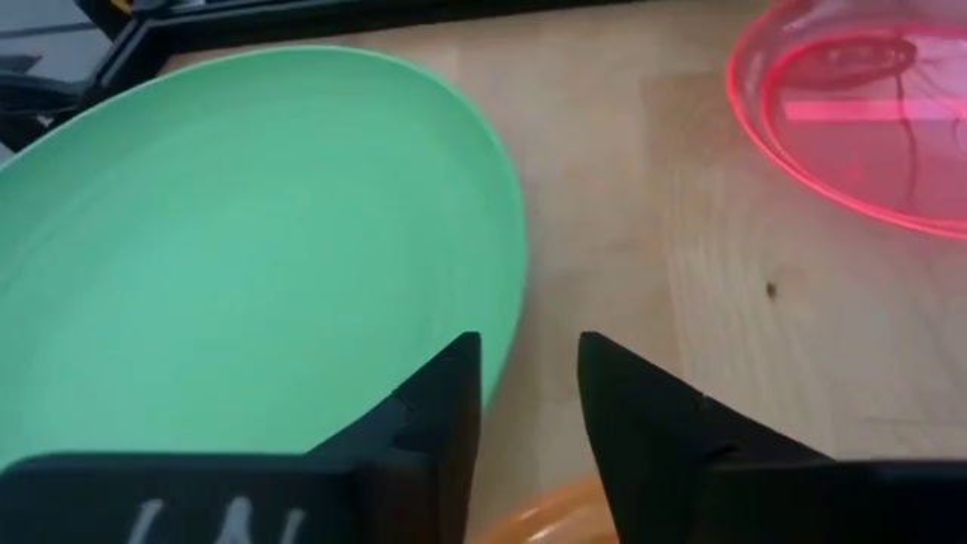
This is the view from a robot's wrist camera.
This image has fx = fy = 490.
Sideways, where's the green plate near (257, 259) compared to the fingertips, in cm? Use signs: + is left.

11

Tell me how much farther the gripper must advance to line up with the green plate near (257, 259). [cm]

11

